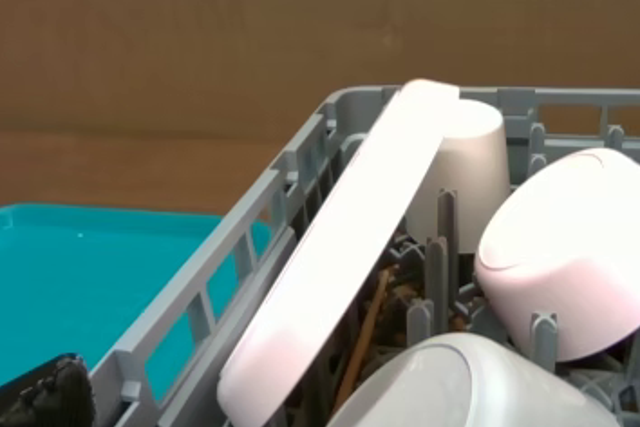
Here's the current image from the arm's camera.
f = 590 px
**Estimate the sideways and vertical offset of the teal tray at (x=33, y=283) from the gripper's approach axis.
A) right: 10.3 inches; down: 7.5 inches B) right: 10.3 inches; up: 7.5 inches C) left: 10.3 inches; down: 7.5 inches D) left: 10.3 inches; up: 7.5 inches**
C

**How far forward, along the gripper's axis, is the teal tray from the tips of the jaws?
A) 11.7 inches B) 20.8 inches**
A

